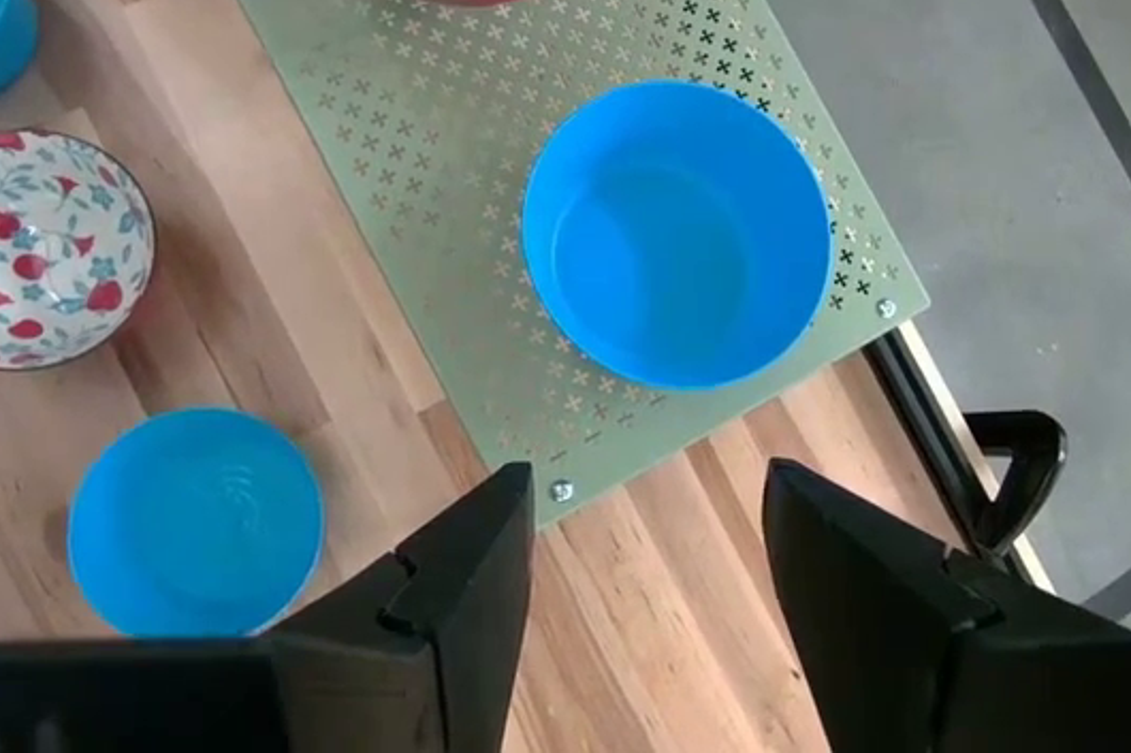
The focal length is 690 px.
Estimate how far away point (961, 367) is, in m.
1.442
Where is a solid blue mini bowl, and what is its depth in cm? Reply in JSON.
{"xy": [197, 510], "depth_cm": 37.9}
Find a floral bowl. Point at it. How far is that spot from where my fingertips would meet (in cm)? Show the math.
Where the fingertips would meet: pixel (655, 487), depth ≈ 10.9 cm
Floral bowl: pixel (26, 229), depth ≈ 37.3 cm
Ahead = object depth − fingertip depth = 37.3 − 10.9 = 26.4 cm
Right of the fingertips ≈ -31.8 cm
Down from the fingertips ≈ -9.5 cm
Distance = √(ahead² + right² + down²) = √(26.4² + (-31.8)² + (-9.5)²) = 42.4 cm
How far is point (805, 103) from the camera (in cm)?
32.3
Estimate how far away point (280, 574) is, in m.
0.377
